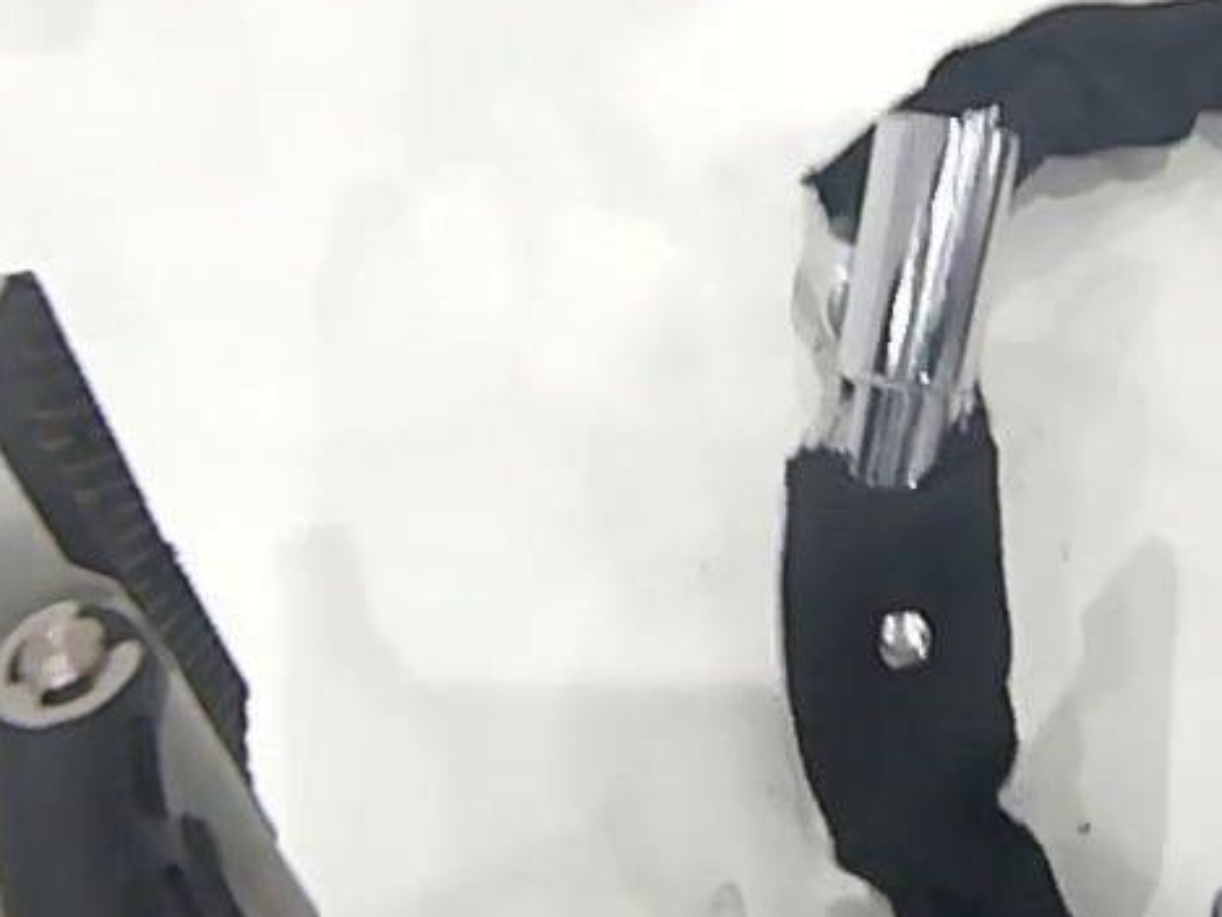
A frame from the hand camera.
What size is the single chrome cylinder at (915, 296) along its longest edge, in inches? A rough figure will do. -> around 2 in
